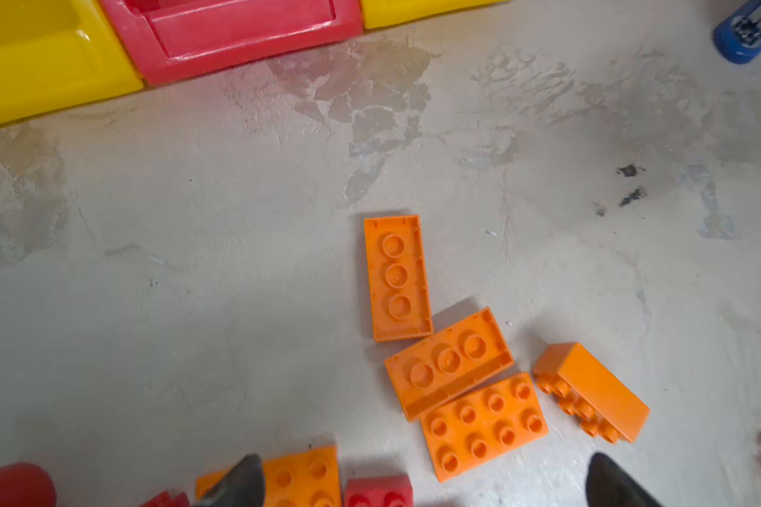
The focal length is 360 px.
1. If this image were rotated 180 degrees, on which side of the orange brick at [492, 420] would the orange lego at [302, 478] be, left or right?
right
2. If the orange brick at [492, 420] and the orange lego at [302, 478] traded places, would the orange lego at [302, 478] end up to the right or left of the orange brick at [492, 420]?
right
